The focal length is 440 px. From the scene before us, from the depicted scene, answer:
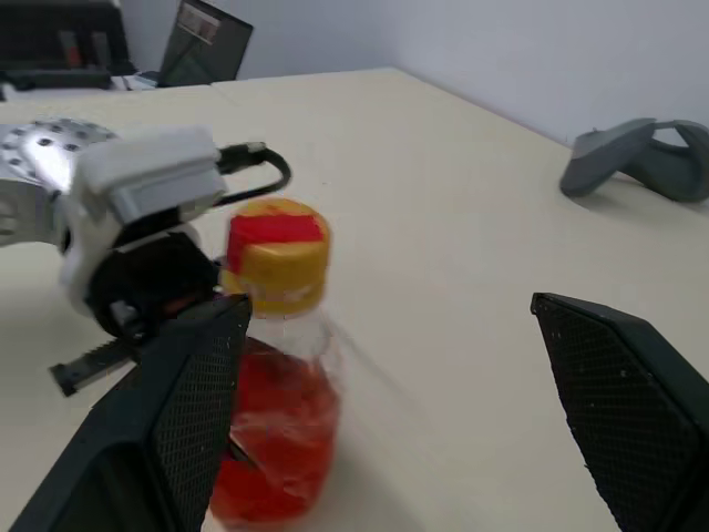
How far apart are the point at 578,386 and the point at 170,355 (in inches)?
2.95

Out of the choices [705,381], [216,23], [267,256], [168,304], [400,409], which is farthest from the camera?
[216,23]

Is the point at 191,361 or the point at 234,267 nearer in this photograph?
the point at 191,361

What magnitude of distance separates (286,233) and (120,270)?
0.096m

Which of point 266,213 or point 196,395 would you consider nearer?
point 196,395

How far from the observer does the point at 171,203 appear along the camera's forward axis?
156mm

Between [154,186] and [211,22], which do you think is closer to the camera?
[154,186]

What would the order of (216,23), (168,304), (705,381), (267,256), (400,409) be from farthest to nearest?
(216,23), (400,409), (168,304), (267,256), (705,381)

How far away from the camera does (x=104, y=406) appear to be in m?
0.060

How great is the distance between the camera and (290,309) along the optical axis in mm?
139

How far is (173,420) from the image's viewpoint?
0.062 metres

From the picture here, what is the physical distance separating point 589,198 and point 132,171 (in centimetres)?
55.3

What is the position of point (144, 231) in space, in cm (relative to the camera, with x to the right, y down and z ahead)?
(-8.0, -1.3, 17.4)

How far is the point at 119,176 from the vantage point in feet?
0.474

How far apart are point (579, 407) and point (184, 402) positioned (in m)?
0.072

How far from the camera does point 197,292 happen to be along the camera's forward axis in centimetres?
19.5

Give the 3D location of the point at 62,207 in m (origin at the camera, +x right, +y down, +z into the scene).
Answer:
(-0.141, -0.027, 0.216)

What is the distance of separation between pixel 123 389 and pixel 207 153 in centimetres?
11.7

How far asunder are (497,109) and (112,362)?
2.529 ft

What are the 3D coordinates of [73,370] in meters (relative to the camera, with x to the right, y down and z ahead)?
(-0.120, 0.047, 0.191)

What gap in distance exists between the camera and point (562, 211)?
514 mm

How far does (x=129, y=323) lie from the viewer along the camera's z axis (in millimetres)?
181

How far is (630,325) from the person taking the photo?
7.5 centimetres
